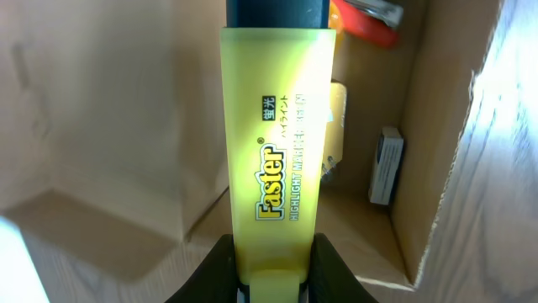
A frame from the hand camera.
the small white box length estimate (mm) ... 56
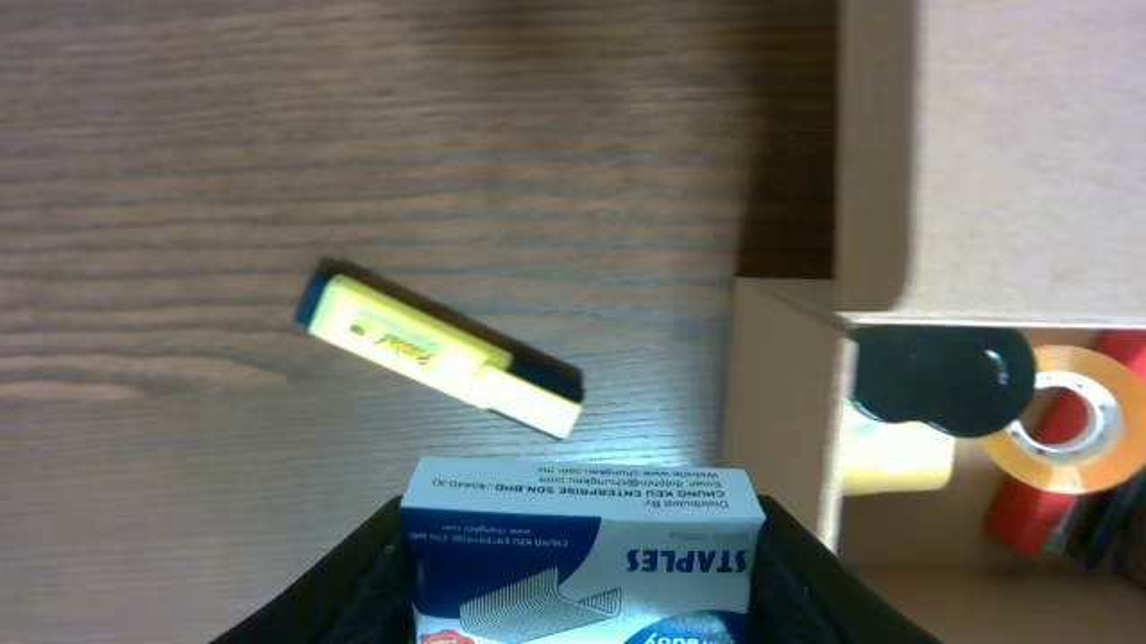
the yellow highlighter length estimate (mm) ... 116
